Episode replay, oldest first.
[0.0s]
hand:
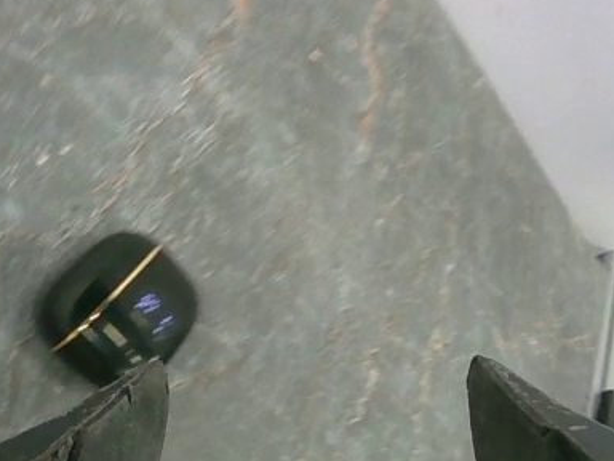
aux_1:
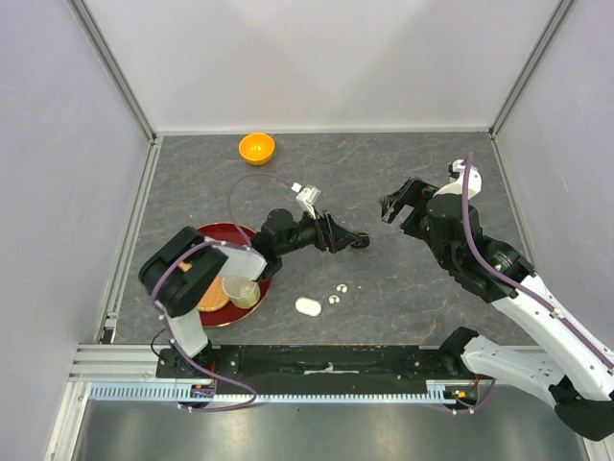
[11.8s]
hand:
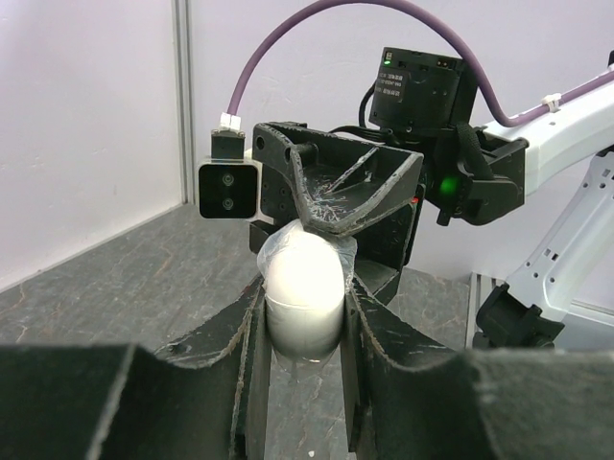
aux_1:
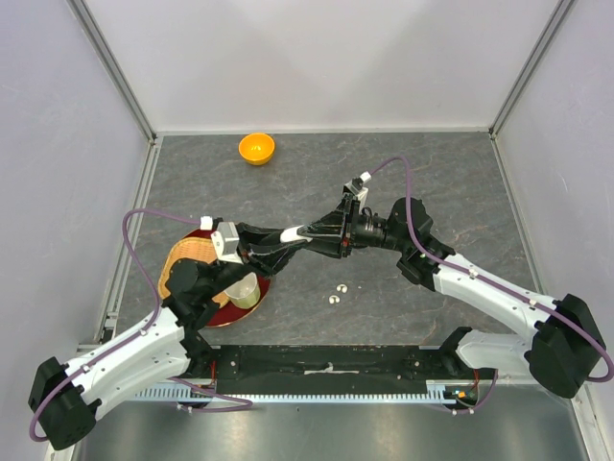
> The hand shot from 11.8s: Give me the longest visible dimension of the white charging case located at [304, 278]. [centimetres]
4.1 cm
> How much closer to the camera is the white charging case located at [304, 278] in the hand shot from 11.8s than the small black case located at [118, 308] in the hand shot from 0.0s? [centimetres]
8.1 cm
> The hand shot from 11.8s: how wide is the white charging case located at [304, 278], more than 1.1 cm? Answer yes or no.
yes
